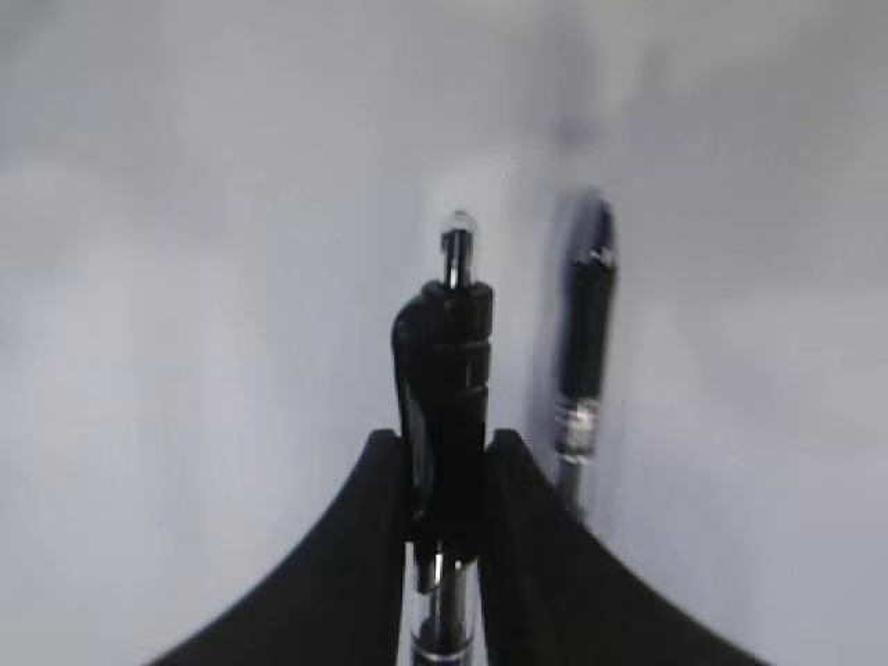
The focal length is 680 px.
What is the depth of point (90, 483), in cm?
19.8
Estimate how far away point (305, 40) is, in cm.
16.8
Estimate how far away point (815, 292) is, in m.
0.190
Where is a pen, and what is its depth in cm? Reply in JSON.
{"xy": [593, 253], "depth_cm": 18.3}
